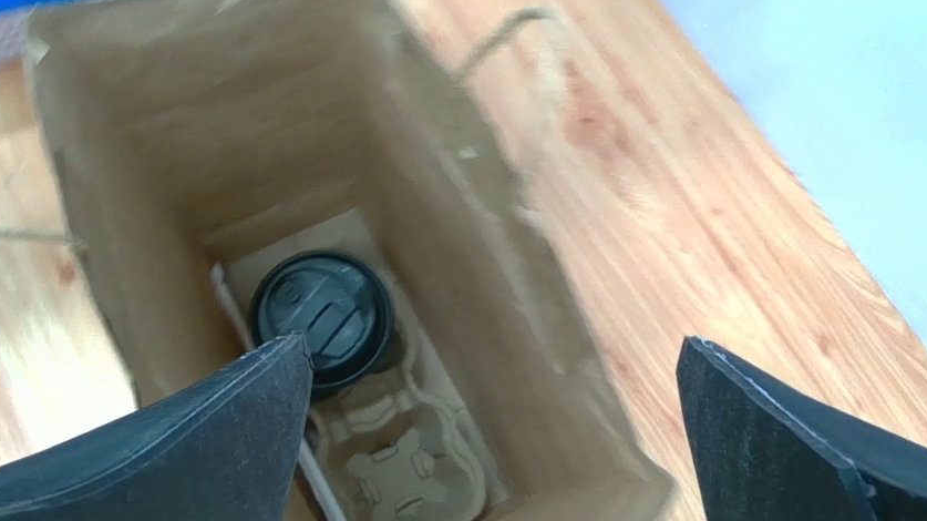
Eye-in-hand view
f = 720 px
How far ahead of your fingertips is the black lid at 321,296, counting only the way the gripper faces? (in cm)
18.5 cm or so.
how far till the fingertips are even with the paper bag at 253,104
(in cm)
About 22.1 cm, forward only.
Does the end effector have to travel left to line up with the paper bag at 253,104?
Yes.
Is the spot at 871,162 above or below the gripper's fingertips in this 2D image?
The spot at 871,162 appears above the gripper's fingertips in the 2D image.
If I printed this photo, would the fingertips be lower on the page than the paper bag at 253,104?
Yes.
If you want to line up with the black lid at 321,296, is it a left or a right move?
Going by the photo, left.
